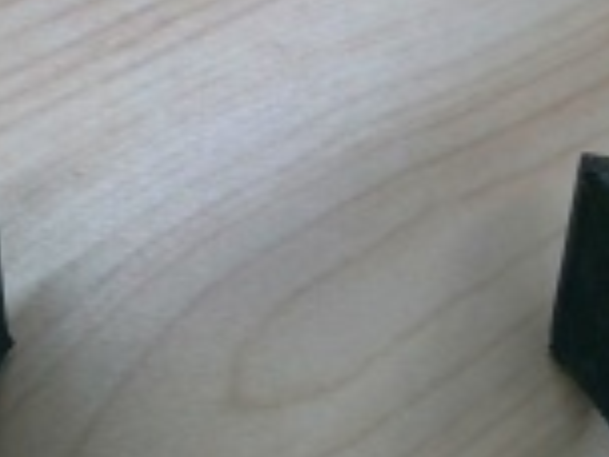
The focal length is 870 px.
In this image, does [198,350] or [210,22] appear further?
[210,22]

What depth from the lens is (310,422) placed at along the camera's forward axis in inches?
3.97

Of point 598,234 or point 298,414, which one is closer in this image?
point 598,234

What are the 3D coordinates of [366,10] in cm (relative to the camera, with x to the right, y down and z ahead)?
(0.9, -3.2, 12.8)

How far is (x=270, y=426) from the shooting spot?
0.329 feet

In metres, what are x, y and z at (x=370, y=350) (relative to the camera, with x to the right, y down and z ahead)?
(0.008, 0.015, 0.105)

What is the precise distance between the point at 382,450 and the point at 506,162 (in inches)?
1.69

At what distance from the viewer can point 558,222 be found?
4.54 inches

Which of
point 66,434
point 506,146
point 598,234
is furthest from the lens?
point 506,146

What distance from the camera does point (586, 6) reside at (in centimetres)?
13.3

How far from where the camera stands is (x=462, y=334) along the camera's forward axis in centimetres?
10.7

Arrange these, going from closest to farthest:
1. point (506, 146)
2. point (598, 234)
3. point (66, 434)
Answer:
point (598, 234) → point (66, 434) → point (506, 146)

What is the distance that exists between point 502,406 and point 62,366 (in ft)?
0.171

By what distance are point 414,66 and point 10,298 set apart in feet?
0.209

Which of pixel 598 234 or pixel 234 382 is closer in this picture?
pixel 598 234

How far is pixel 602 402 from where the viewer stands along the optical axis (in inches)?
2.93

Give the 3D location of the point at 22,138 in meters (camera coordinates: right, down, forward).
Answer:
(-0.038, -0.012, 0.114)

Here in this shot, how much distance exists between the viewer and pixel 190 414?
0.328 ft

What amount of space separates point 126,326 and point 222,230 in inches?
0.69

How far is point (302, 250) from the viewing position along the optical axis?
4.35 inches

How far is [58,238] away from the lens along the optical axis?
0.108m

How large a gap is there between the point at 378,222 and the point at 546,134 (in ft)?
0.090

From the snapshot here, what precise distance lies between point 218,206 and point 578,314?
50 mm
